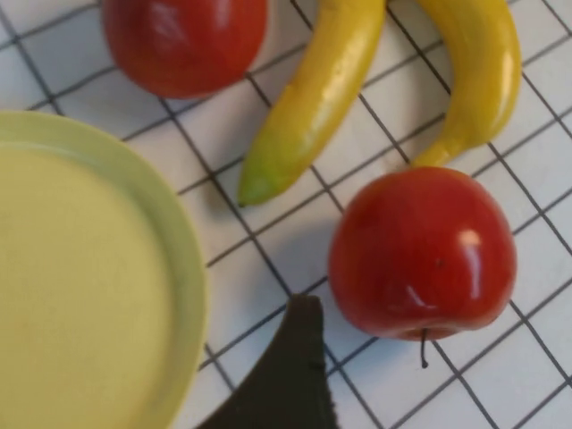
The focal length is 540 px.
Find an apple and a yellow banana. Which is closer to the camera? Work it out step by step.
Apple: at (422, 268), depth ≈ 20.3 cm
Yellow banana: at (308, 112), depth ≈ 25.7 cm
Depths: 20.3 < 25.7
Closer: apple
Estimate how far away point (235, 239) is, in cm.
27.4
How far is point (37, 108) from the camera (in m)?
0.29
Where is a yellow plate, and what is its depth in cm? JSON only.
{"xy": [104, 295], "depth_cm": 26.6}
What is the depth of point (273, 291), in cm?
27.2
